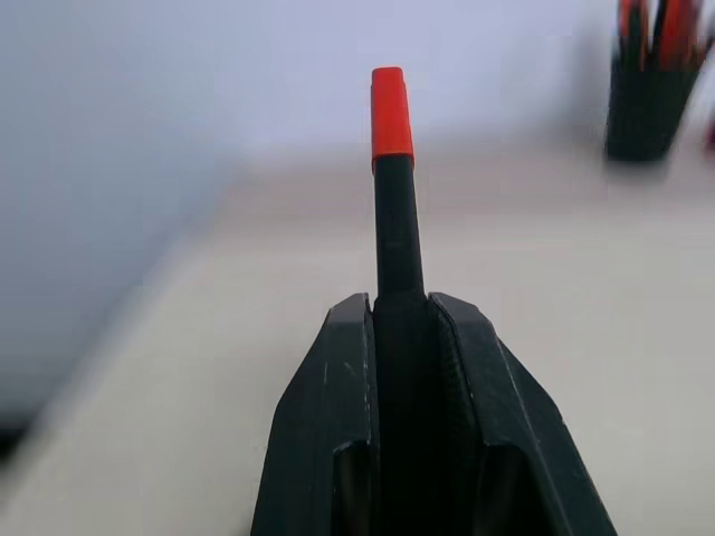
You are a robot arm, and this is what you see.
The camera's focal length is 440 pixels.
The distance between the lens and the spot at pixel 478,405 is sixty-one millimetres.
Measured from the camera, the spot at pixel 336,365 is sixty-nine millimetres away.
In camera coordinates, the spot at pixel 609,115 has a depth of four hundred forty-seven millimetres.
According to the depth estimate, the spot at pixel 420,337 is eighty-four millimetres from the camera.
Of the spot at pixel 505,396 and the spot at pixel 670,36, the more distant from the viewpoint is the spot at pixel 670,36.
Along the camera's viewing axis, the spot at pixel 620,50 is four hundred four millimetres out.
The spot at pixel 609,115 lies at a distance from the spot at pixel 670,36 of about eighty-five millimetres.
